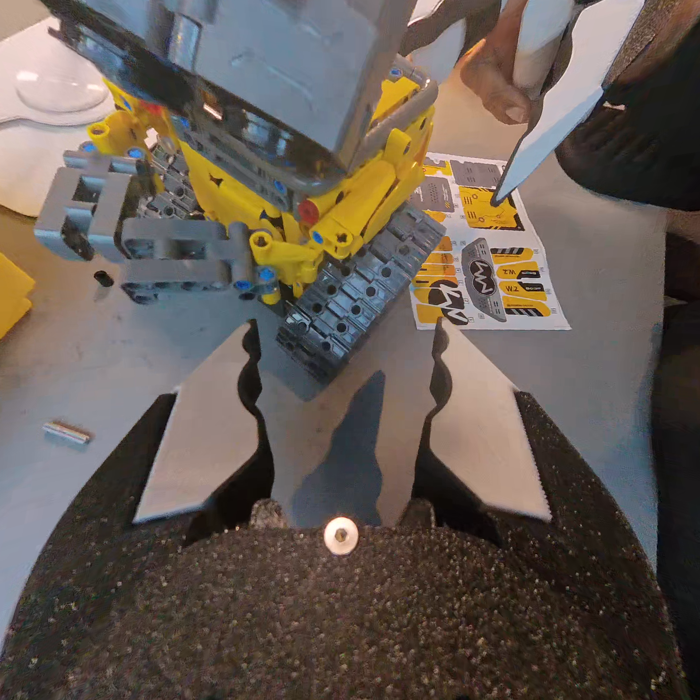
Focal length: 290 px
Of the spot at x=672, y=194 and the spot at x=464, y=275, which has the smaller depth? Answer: the spot at x=464, y=275
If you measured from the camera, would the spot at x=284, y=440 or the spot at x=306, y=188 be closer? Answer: the spot at x=306, y=188
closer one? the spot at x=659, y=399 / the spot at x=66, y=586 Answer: the spot at x=66, y=586
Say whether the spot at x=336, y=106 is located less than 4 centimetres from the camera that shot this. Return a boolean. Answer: false
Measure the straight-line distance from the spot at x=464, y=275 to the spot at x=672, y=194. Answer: 26.6 centimetres
